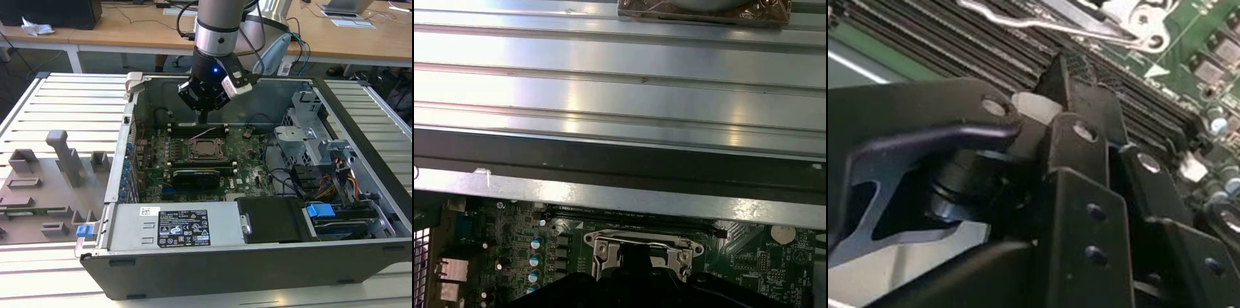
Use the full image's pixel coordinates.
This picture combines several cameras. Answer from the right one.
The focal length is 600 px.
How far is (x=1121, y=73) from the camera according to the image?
8.70 inches

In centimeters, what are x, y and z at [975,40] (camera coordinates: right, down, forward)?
(-2.1, -4.1, 21.2)

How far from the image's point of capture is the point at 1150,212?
4.20 inches

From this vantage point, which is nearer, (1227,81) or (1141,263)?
(1141,263)

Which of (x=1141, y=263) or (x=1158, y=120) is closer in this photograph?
(x=1141, y=263)

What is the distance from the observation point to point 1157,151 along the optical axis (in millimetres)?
238

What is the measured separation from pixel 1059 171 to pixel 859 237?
3.4cm

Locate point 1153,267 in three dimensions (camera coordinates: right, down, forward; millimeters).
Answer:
(20, 19, 101)

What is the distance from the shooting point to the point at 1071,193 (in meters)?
0.095

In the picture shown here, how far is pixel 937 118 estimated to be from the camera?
10.0cm

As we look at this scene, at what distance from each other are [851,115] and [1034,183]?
0.036 meters

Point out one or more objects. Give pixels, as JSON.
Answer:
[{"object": "thin wire lever", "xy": [1014, 23]}]

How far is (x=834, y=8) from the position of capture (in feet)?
0.627

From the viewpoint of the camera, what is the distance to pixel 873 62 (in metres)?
0.214

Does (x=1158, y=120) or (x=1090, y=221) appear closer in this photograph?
(x=1090, y=221)

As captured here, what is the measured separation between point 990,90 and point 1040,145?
1.5 cm

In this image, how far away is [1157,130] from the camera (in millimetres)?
234

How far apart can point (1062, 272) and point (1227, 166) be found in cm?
19.0
